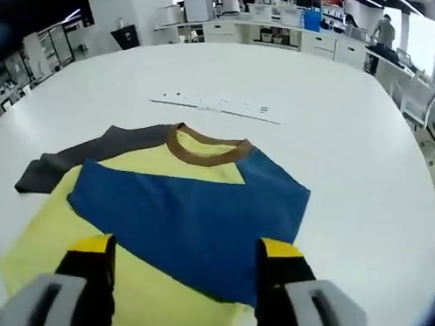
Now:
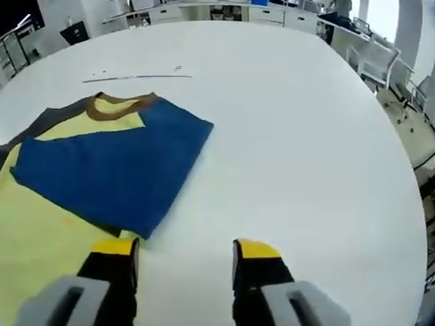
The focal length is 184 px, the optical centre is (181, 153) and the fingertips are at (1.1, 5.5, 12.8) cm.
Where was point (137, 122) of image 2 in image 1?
[236, 177]
